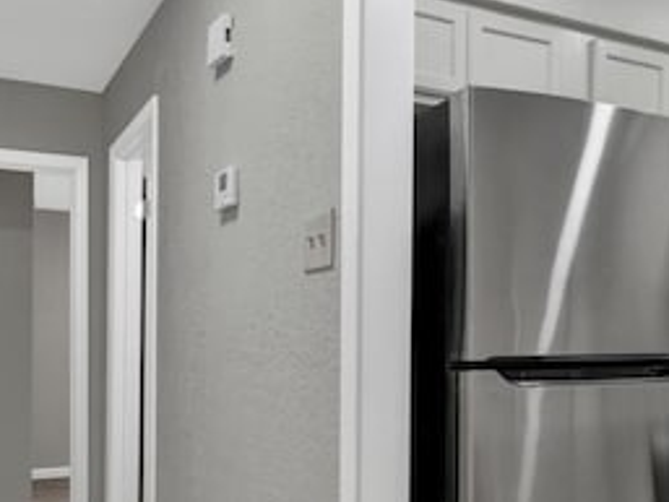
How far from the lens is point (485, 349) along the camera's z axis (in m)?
1.49

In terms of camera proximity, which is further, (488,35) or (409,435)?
(488,35)

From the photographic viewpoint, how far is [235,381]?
208 centimetres

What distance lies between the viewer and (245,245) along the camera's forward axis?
2.06 meters

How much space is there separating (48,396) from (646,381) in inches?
220

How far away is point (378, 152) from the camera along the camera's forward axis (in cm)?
151

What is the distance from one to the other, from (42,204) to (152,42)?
3.70 meters

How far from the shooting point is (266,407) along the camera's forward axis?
1.88 metres

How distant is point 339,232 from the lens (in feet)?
5.19

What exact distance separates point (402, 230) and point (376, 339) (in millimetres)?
219

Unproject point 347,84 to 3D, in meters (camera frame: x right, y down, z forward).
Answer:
(0.02, -0.32, 1.55)

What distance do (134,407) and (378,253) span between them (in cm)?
220

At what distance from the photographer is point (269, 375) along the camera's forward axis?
6.17 ft

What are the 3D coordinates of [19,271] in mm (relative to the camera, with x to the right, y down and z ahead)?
(-1829, 126, 4282)

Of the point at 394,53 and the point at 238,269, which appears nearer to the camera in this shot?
the point at 394,53

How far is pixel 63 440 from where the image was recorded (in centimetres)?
618

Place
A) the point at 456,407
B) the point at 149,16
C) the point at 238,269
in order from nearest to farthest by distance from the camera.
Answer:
the point at 456,407, the point at 238,269, the point at 149,16

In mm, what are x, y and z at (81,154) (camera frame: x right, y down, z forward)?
(-1238, -457, 3698)

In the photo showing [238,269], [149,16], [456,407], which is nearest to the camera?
[456,407]

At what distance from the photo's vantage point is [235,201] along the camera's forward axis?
2128mm

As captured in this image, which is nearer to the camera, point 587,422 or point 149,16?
point 587,422

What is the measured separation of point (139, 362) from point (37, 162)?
42.4 inches

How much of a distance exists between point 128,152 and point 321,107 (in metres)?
1.86
